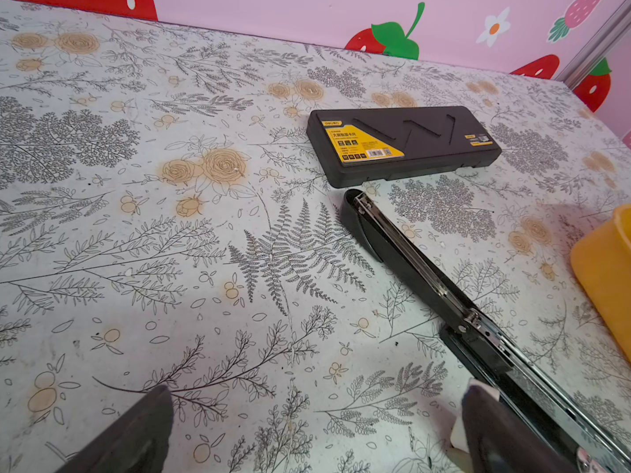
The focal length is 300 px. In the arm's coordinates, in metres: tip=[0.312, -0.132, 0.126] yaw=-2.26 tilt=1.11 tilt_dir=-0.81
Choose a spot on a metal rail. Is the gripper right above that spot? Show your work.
Metal rail: at (412, 254)
Spot straight below the gripper: (273, 433)
Error right in the image ~ 0.107 m
Error up in the image ~ 0.120 m
Image right, in the arm's axes = (cos(yaw), sin(yaw)) = (cos(-2.26), sin(-2.26)) = (-0.636, -0.772)
Image up, in the arm's axes = (-sin(yaw), cos(yaw)) = (0.772, -0.636)
Move = error right * image right + error up * image up = 0.107 * (-0.636, -0.772) + 0.120 * (0.772, -0.636) = (0.025, -0.159) m
New position = tip + move = (0.312, -0.132) + (0.025, -0.159) = (0.337, -0.291) m
Length of the move = sqrt(0.025**2 + (-0.159)**2) = 0.161 m
Lined up (within 0.02 m)? 0.161 >= 0.02, so no
